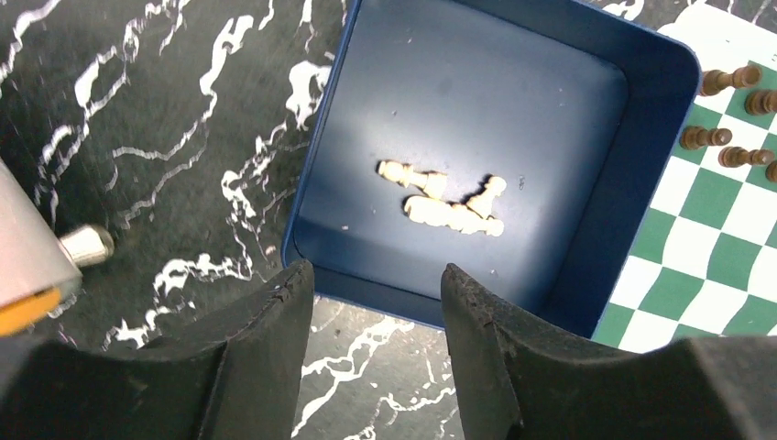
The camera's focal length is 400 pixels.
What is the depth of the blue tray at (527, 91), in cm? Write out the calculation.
Real span ≈ 19.5 cm
Edges: (321, 110), (647, 205)
Span in the image = √((647 − 321)² + (205 − 110)²) = 340 px
Depth = focal length × real span / span in the image = 400 × 19.5 / 340 = 22.9 cm
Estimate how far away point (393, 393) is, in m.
0.286
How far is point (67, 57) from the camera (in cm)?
23.0
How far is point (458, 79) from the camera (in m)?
0.248
